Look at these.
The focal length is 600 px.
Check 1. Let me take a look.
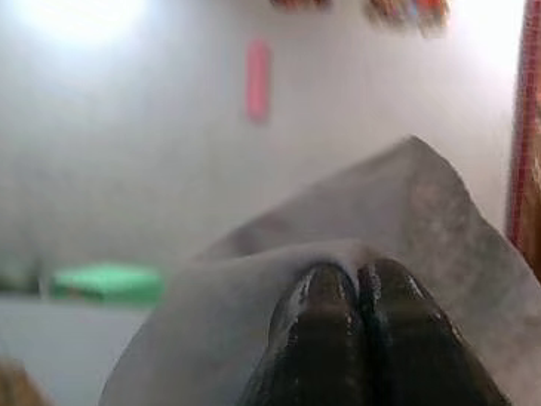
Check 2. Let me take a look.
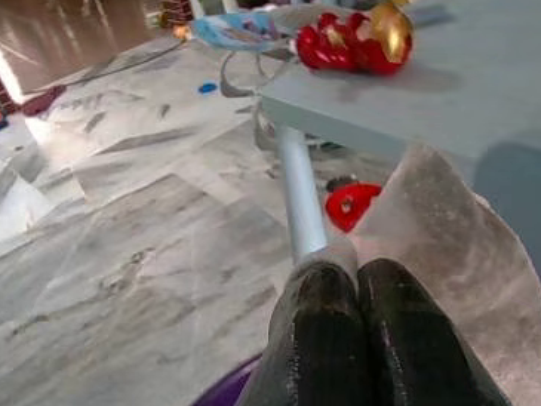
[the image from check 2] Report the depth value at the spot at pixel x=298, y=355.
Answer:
6.5 cm
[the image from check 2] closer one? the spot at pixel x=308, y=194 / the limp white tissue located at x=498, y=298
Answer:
The limp white tissue located at x=498, y=298
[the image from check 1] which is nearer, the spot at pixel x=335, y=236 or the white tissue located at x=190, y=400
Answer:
The white tissue located at x=190, y=400
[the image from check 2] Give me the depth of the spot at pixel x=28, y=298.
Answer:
146.3 cm
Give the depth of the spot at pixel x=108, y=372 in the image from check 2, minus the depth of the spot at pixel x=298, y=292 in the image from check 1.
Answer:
111.2 cm
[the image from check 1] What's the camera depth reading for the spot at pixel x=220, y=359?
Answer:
10.1 cm
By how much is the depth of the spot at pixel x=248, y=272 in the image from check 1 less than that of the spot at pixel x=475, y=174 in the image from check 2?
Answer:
31.7 cm
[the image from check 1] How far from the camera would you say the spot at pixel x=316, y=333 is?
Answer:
6.7 cm
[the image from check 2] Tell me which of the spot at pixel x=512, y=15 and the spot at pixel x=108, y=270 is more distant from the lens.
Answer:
The spot at pixel x=108, y=270
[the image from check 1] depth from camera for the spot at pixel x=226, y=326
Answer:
10.4 cm
